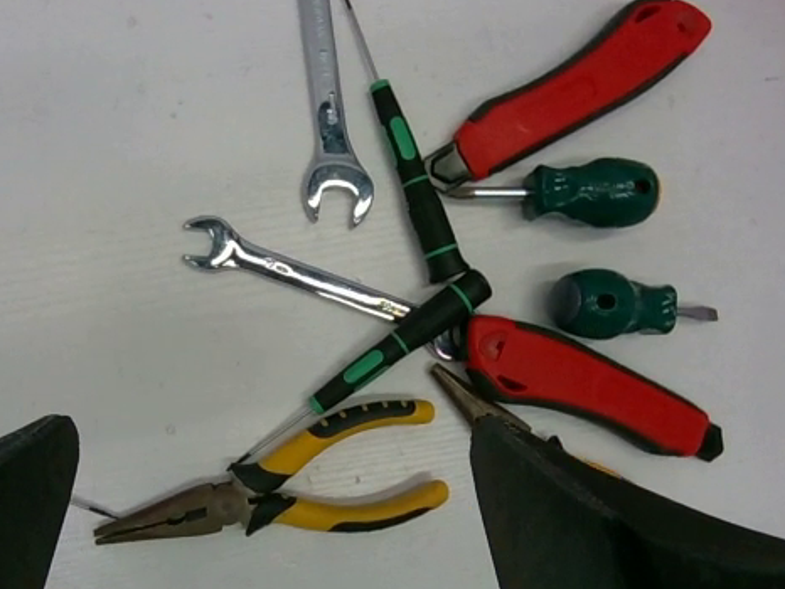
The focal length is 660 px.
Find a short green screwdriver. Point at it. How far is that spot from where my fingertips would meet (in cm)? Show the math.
Where the fingertips would meet: at (271, 430), depth ≈ 14.9 cm
Short green screwdriver: at (605, 192), depth ≈ 29.9 cm
Forward = object depth - fingertip depth = 29.9 - 14.9 = 15.0 cm
Right of the fingertips ≈ 14.7 cm
Down from the fingertips ≈ -9.2 cm
Straight-line distance = √(forward² + right² + down²) = √(15.0² + 14.7² + (-9.2)²) = 22.9 cm
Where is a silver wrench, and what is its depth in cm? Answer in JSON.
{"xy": [336, 167], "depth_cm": 30.5}
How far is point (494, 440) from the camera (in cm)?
13.3
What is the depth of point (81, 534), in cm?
29.2
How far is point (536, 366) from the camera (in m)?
0.302
